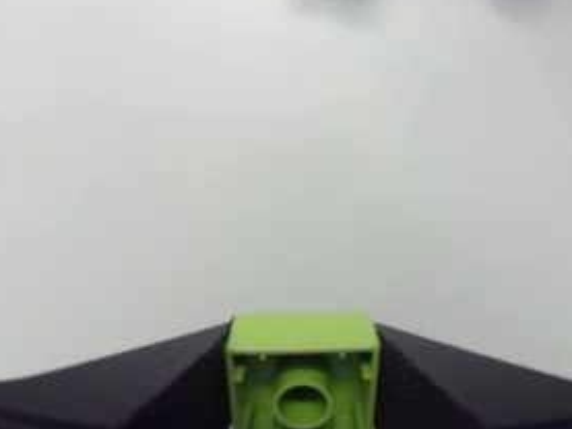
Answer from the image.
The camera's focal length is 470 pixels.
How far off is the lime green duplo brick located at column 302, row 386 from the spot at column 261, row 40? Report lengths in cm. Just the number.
12.4
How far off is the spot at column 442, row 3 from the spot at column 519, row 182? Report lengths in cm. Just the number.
7.5
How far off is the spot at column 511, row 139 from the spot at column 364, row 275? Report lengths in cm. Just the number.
7.7
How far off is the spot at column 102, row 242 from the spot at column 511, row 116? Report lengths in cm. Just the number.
16.8
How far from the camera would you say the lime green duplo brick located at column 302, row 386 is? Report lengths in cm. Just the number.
9.8
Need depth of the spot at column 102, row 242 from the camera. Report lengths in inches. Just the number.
7.1
